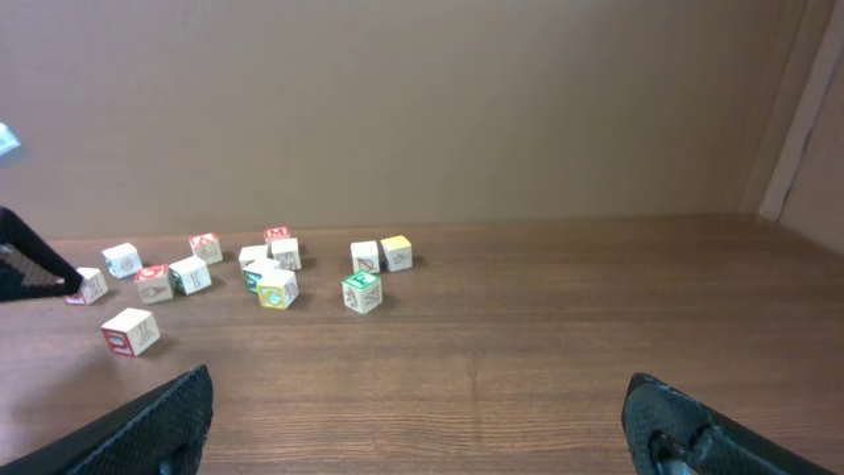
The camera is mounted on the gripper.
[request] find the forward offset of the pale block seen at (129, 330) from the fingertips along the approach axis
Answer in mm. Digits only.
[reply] 236
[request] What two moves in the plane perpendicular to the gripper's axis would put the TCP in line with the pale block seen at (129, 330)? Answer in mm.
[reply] left: 259, then down: 163
